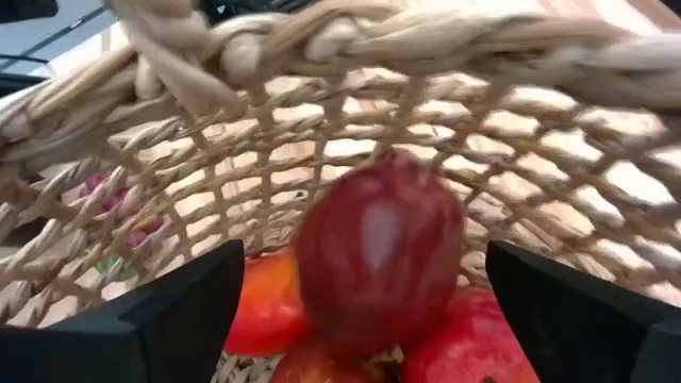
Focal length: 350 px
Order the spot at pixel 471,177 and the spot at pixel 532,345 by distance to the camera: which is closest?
The spot at pixel 532,345
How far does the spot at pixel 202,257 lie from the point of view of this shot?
9.0 cm
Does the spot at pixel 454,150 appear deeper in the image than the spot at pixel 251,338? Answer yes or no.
No
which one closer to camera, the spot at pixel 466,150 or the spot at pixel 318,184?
The spot at pixel 466,150
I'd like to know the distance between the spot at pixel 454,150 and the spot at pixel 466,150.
0.5 cm
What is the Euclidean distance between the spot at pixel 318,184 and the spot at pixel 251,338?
9.9 cm
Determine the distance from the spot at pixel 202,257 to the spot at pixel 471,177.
13.2 cm
